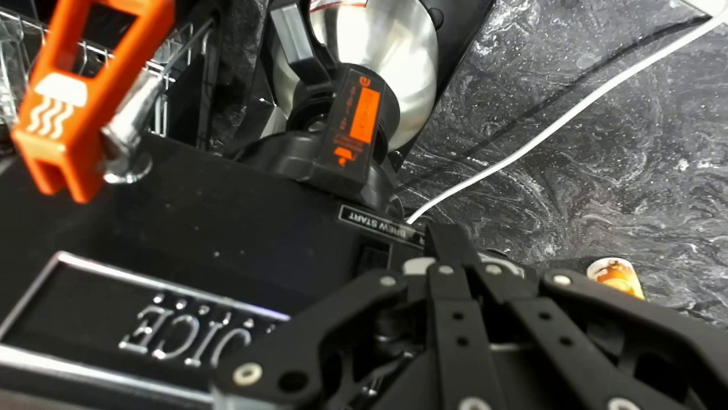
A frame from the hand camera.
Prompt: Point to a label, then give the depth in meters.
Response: (380, 224), 0.186 metres

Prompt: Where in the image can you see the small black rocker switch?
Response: (375, 258)

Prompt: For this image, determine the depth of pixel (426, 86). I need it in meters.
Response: Roughly 0.401 metres.

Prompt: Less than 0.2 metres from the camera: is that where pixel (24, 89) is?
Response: No

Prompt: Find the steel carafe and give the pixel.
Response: (406, 68)

